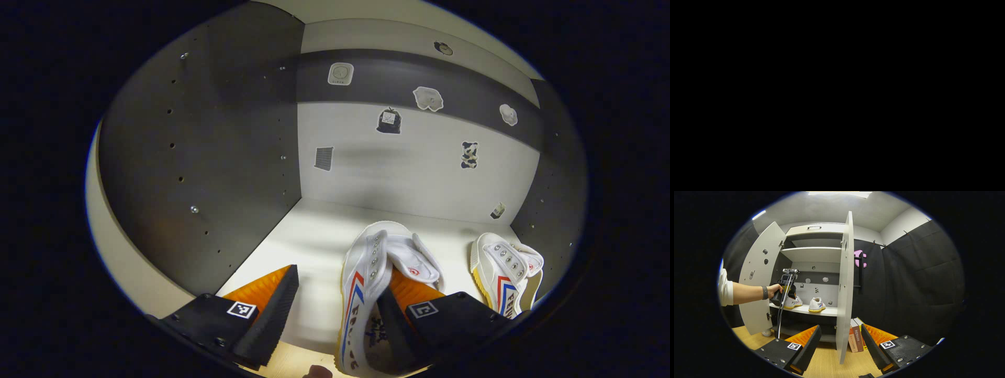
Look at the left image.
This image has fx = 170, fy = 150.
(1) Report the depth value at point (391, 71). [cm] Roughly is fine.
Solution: about 18 centimeters
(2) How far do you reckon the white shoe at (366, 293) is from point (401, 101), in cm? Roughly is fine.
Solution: about 28 centimeters
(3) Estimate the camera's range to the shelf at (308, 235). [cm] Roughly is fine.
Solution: about 24 centimeters
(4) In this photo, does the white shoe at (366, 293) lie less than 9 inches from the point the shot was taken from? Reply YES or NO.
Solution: YES
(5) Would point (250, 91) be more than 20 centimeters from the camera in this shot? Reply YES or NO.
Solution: NO
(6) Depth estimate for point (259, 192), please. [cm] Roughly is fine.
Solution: about 19 centimeters
